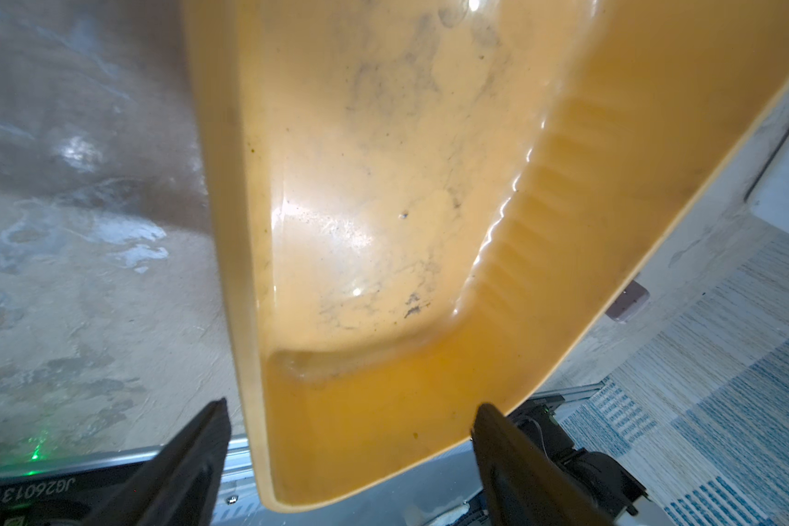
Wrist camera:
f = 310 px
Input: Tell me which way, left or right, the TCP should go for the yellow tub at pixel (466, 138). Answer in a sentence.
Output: Aligning the TCP with the yellow tub at pixel (466, 138) requires a shift to the right.
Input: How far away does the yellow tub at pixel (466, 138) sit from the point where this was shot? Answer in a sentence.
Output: The scene depth at the yellow tub at pixel (466, 138) is 0.137 m.
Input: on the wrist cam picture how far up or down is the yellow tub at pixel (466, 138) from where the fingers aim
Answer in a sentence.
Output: Aligning the fingers with the yellow tub at pixel (466, 138), as seen in the wrist camera, takes a vertical move of 0.065 m up.
